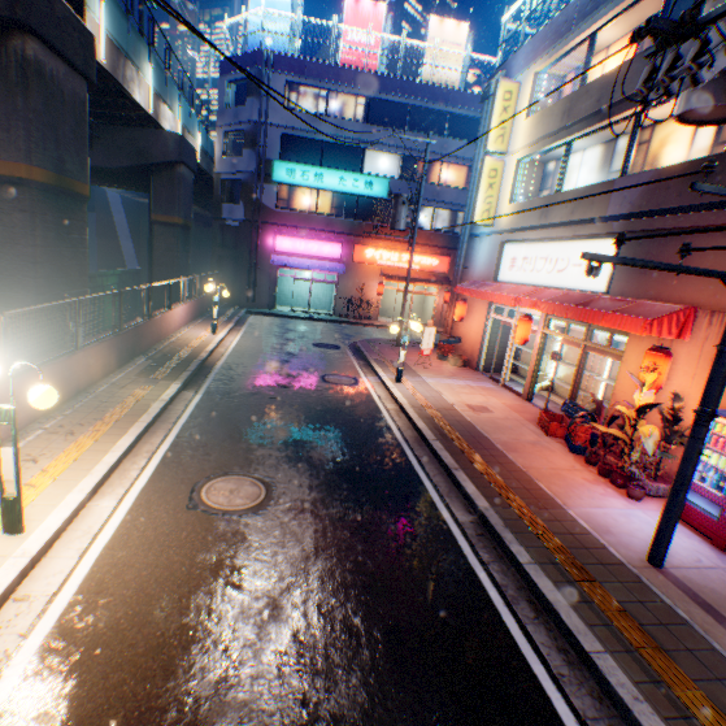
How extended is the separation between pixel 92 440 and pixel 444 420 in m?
8.14

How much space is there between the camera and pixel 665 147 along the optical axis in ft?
35.8

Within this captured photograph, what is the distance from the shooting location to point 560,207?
13.2 meters

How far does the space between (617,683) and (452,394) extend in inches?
393

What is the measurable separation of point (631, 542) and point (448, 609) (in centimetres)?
367

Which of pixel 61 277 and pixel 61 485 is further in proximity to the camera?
pixel 61 277

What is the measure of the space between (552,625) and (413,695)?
212cm

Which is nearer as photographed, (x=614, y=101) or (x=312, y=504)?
(x=312, y=504)

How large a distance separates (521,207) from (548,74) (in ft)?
16.3

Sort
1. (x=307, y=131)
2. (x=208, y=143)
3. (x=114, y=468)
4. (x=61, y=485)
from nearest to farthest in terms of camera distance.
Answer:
(x=61, y=485), (x=114, y=468), (x=307, y=131), (x=208, y=143)

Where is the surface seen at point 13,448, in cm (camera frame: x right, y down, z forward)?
(-415, 102, 478)

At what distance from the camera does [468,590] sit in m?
5.52

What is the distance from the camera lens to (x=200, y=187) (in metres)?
40.4

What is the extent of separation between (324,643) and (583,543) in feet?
14.5

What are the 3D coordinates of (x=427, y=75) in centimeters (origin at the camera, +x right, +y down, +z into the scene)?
(442, -1980, 2896)

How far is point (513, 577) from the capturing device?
19.3ft

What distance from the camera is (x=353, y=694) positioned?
3956 millimetres

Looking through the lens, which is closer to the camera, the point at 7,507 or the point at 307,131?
the point at 7,507

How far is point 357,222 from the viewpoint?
28754 mm

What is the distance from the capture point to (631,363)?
10.0 meters

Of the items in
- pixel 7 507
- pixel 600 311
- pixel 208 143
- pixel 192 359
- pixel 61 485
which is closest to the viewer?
pixel 7 507

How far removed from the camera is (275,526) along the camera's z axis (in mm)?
6227

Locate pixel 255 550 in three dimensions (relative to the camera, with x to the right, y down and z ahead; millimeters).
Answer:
(-1496, 2580, 5669)
